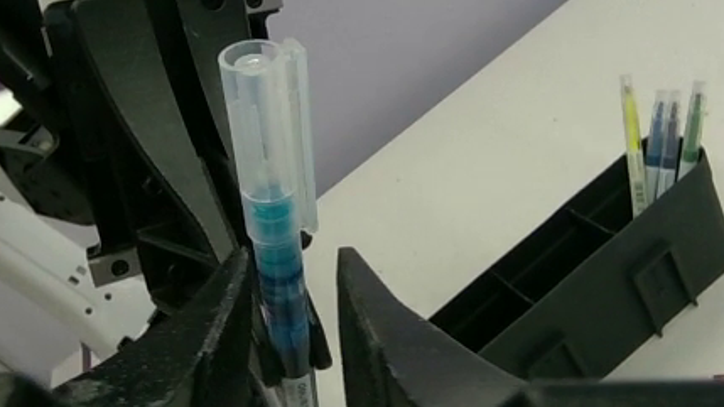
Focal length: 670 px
Operator check: the black organiser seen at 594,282 left or right of TCP?
Right, as far as I can tell.

What's the sideways correction so the jaws line up with the pen seen at 264,75?
Estimate: 0.006 m to the left.

Along the approach axis only, how far from the fingertips to the black organiser?
Looks like 0.129 m.

